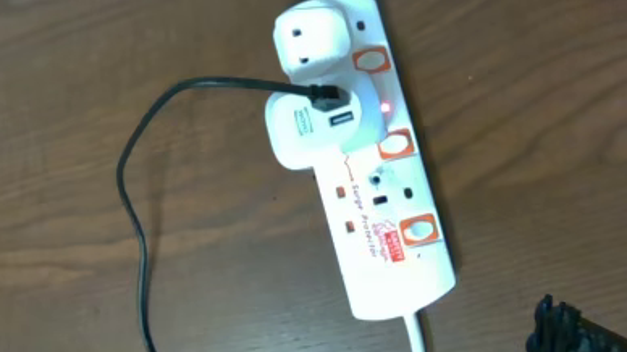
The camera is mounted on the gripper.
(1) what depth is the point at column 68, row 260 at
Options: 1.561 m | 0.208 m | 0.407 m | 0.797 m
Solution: 0.407 m
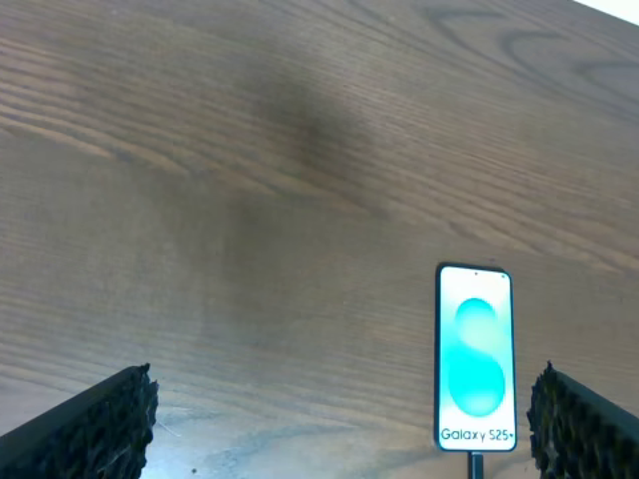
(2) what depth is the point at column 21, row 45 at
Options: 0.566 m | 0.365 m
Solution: 0.365 m
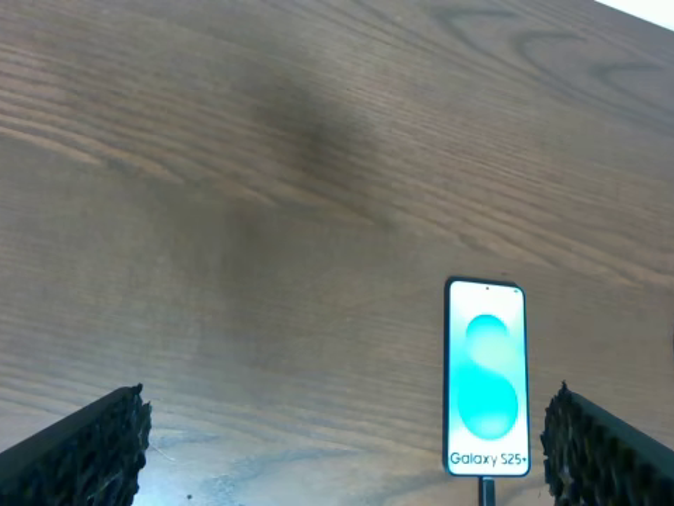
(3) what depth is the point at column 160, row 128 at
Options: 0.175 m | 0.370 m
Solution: 0.370 m
